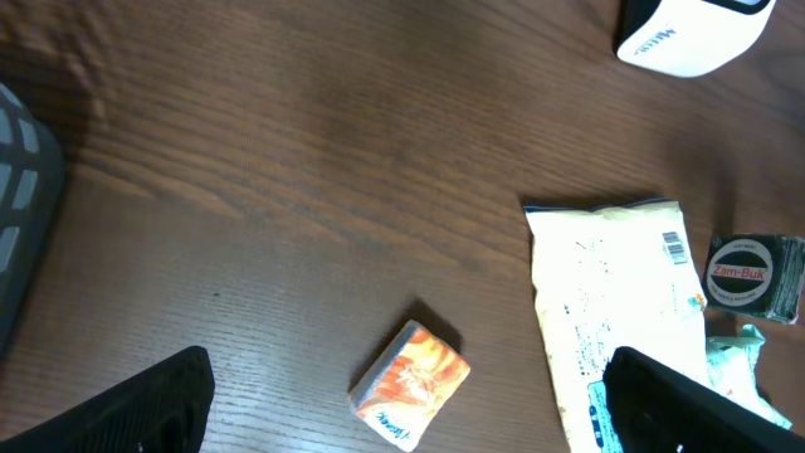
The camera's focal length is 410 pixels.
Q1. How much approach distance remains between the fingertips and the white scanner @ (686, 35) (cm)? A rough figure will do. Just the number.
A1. 26

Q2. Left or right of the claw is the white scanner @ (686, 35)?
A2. right

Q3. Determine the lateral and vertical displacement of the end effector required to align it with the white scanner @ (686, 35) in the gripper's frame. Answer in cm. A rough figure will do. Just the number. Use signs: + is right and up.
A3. 21, 7

